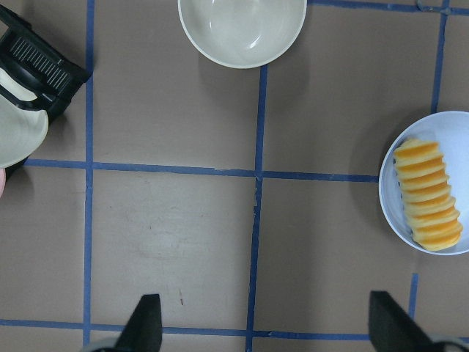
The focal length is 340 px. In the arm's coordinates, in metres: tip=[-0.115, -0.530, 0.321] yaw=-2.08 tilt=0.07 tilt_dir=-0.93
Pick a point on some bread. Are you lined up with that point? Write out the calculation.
Bread: pixel (429, 193)
Going straight down, the gripper lands at: (241, 205)
Offset right in the image ≈ 0.248 m
Offset up in the image ≈ 0.016 m
Image right, in the arm's axes = (cos(yaw), sin(yaw)) = (cos(-2.08), sin(-2.08)) = (-0.487, -0.873)
Image up, in the arm's axes = (-sin(yaw), cos(yaw)) = (0.873, -0.487)
Move = offset right × image right + offset up × image up = 0.248 × (-0.487, -0.873) + 0.016 × (0.873, -0.487) = (-0.107, -0.224) m
Goal = tip + move = (-0.115, -0.530) + (-0.107, -0.224) = (-0.222, -0.754) m
Distance to move = √((-0.107)² + (-0.224)²) = 0.248 m
Lined up (within 0.02 m)? 0.248 ≥ 0.02, so no
